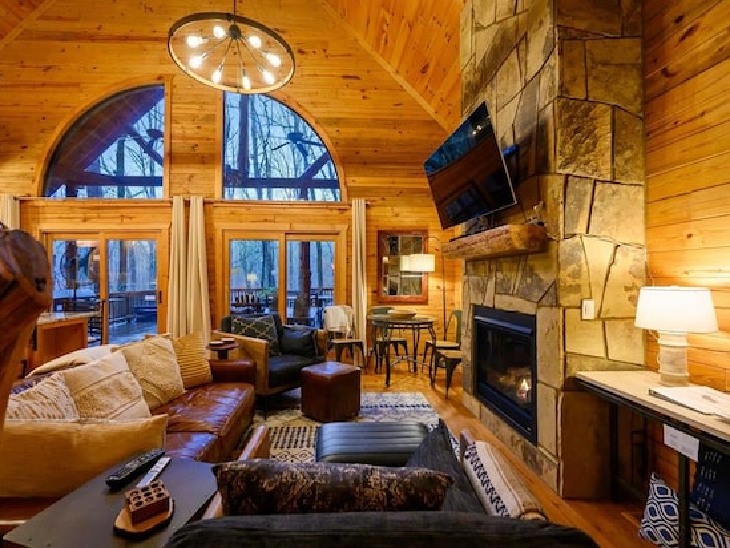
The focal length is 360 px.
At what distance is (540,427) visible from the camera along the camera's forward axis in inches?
94.3

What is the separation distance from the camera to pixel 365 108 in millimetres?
5346

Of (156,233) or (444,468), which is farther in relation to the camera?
(156,233)

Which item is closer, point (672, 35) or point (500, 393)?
point (672, 35)

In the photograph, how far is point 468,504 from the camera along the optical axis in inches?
48.5

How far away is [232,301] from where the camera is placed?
5194mm

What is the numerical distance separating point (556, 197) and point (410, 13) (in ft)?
10.5

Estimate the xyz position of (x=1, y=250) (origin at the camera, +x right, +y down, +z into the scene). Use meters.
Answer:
(-0.62, -0.04, 0.56)

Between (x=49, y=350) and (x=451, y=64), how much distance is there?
229 inches

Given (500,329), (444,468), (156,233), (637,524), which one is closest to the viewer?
(444,468)

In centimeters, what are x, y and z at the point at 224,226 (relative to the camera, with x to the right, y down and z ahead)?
(-207, -69, 508)

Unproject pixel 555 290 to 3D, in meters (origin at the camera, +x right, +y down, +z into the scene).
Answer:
(1.17, 0.10, 2.28)

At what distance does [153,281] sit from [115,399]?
146 inches

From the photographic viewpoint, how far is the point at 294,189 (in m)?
5.37

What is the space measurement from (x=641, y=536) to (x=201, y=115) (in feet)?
20.3

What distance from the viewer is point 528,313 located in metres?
2.55

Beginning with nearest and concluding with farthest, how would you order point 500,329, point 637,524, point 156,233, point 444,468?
1. point 444,468
2. point 637,524
3. point 500,329
4. point 156,233

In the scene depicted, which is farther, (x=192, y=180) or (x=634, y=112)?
(x=192, y=180)

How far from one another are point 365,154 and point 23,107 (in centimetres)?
494

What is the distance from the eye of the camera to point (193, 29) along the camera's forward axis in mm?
2695

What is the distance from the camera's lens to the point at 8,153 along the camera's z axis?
4771 millimetres

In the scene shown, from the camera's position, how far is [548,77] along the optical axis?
2.37 meters

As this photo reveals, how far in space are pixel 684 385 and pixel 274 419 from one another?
285cm
